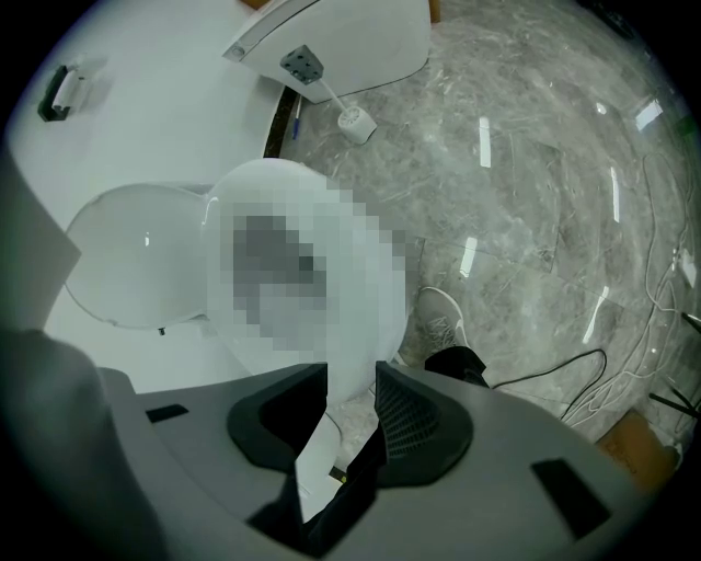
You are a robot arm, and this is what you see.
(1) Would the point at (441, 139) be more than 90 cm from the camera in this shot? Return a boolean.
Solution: False
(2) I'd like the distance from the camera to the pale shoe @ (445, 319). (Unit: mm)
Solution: ~436 mm
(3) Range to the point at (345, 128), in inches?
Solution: ~17.2 in
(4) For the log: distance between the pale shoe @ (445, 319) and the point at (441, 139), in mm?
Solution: ~548 mm
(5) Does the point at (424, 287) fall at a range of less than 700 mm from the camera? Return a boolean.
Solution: True
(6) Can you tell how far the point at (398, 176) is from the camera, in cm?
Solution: ~46.5 cm
